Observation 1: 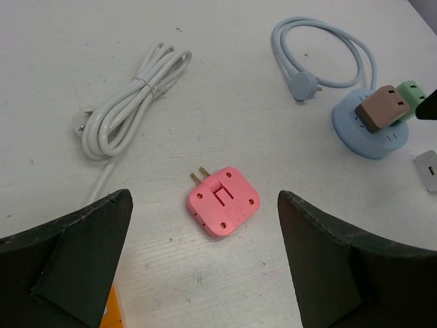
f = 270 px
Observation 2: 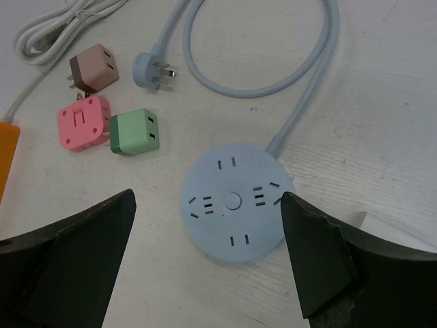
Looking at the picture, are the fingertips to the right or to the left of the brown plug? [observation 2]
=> Right
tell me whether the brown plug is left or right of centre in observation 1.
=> Right
